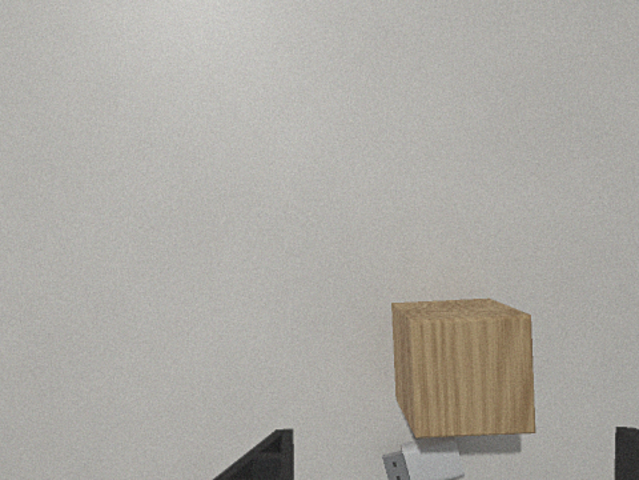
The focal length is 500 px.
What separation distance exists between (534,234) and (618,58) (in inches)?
3.21

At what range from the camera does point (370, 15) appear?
21.6 cm

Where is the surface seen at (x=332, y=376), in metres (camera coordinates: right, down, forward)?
(0.005, 0.060, 0.220)

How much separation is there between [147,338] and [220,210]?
65 mm

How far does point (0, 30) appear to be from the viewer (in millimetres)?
211

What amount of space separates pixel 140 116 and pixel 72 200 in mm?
47

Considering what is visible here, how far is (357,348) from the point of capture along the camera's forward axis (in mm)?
220

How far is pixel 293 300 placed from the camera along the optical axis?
8.62 inches

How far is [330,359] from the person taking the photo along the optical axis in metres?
0.220

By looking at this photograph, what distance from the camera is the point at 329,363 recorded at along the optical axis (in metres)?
0.220

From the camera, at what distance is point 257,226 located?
21.7cm

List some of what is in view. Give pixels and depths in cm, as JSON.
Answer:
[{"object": "plug", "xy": [425, 460], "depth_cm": 21.4}, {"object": "block", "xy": [463, 368], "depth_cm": 17.9}]

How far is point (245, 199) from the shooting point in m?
0.217

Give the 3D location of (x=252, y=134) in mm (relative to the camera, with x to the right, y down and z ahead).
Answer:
(-29, -46, 216)

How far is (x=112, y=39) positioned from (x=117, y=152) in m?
0.049
